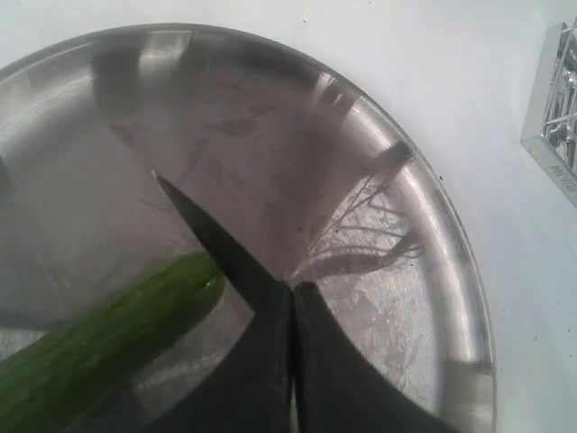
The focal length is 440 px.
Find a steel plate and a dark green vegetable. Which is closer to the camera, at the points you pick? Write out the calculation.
Steel plate: at (303, 167), depth ≈ 21.3 cm
Dark green vegetable: at (57, 379), depth ≈ 12.1 cm
Compare the depths: 12.1 < 21.3
Closer: dark green vegetable
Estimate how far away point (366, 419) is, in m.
0.06
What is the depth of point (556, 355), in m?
0.29
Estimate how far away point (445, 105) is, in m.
0.29
